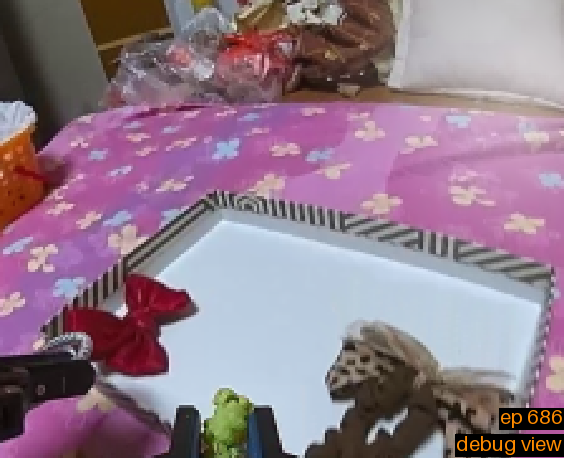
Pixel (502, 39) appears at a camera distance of 791mm.
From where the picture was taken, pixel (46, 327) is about 317mm away.
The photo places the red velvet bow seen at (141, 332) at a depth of 326mm.
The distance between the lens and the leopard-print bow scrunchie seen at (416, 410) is 224mm.
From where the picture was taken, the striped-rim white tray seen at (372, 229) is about 371mm away.
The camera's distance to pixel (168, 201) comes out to 547mm.
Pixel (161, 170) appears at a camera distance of 639mm.
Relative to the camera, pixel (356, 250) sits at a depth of 391mm.
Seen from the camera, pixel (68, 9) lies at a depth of 1368mm.
